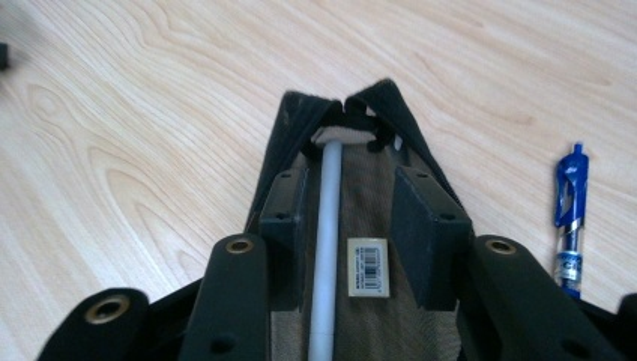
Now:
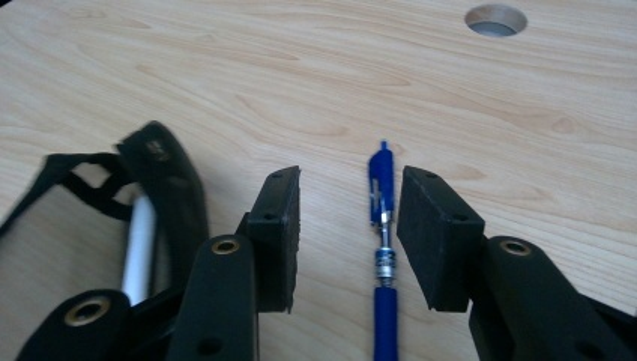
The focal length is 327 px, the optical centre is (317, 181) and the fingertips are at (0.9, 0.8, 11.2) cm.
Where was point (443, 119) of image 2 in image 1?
out of view
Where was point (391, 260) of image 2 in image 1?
[578, 264]
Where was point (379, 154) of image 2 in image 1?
[571, 156]
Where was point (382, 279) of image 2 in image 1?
[565, 280]
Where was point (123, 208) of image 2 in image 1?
[316, 150]
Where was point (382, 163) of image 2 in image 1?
[575, 166]
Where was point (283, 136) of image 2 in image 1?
[464, 110]
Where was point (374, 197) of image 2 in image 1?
[564, 200]
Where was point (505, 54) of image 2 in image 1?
out of view
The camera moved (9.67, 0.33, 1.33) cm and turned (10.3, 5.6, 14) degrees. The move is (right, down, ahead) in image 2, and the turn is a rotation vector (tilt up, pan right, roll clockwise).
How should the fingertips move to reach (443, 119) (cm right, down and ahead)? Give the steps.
In image 1: out of view, so can't triangulate
Depth ≈ 22.6 cm
Right of the camera = (x − centre x) × depth ÷ focal length = (443 − 317) × 22.6 ÷ 327 = 8.7 cm
Down from the camera = (y − centre y) × depth ÷ focal length = (119 − 181) × 22.6 ÷ 327 = -4.3 cm
Offset = (right, down, depth) − fingertips = (8.7, -4.3, 22.6) − (0.9, 0.8, 11.2) = (7.8, -5.1, 11.4) cm
Between the fingers? no
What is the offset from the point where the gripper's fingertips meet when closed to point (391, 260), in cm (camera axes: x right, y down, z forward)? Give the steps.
In image 1: (578, 264)
Lens distortion: small
With the camera's turn undone = (578, 264) rotated by (-10.3, -5.6, -14) degrees = (558, 259)
Parallax in x = 558 − 391 = 167 px
Pixels from centre = 558 − 317 = 241 px
Depth = (focal length × move right − pixels from centre × move ahead) ÷ parallax = (327 × 9.67 − 241 × 1.33) ÷ 167 = (3162.09 − 320.53) ÷ 167 = 2841.56 ÷ 167 = 17.0 cm
Right of the camera = (x − centre x) × depth ÷ focal length = (391 − 317) × 17.0 ÷ 327 = 3.8 cm
Down from the camera = (y − centre y) × depth ÷ focal length = (260 − 181) × 17.0 ÷ 327 = 4.1 cm
Offset = (right, down, depth) − fingertips = (3.8, 4.1, 17.0) − (0.9, 0.8, 11.2) = (2.9, 3.3, 5.8) cm
Between the fingers? no
